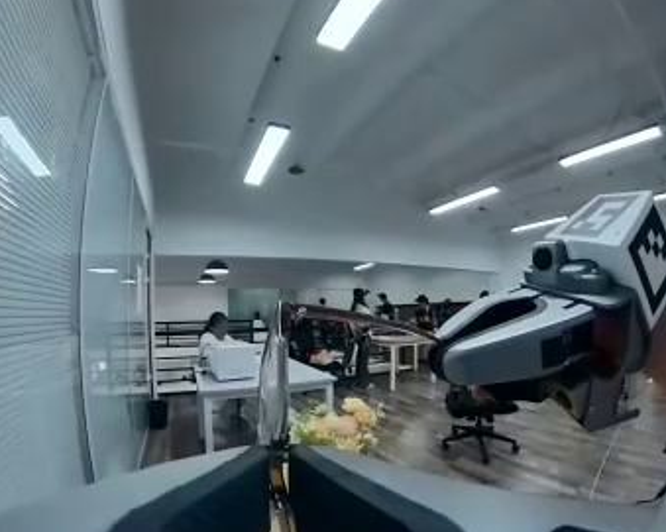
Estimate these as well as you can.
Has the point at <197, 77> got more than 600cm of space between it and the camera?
No.
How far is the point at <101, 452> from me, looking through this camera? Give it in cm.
~92.7cm.
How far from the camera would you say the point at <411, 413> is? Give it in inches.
~132.2in.
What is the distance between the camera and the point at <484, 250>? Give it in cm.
~687.9cm.
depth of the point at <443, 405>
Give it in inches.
~140.6in.
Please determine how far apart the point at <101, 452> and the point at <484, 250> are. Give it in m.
~7.623m.
